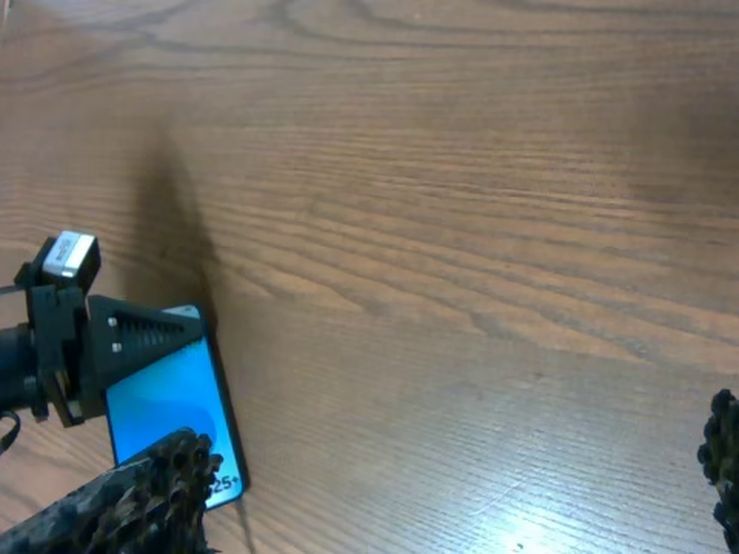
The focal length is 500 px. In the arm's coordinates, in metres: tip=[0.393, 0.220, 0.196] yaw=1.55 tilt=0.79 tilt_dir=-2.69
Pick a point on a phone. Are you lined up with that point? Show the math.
Phone: at (173, 397)
Going straight down, the gripper lands at: (593, 423)
Error right in the image ~ -0.284 m
Error up in the image ~ 0.013 m
Image right, in the arm's axes = (cos(yaw), sin(yaw)) = (cos(1.55), sin(1.55)) = (0.021, 1.000)
Image up, in the arm's axes = (-sin(yaw), cos(yaw)) = (-1.000, 0.021)
Move = error right * image right + error up * image up = -0.284 * (0.021, 1.000) + 0.013 * (-1.000, 0.021) = (-0.019, -0.284) m
Target = tip + move = (0.393, 0.220) + (-0.019, -0.284) = (0.374, -0.064) m
Length of the move = sqrt((-0.019)**2 + (-0.284)**2) = 0.285 m
Lined up (within 0.02 m)? 0.285 >= 0.02, so no
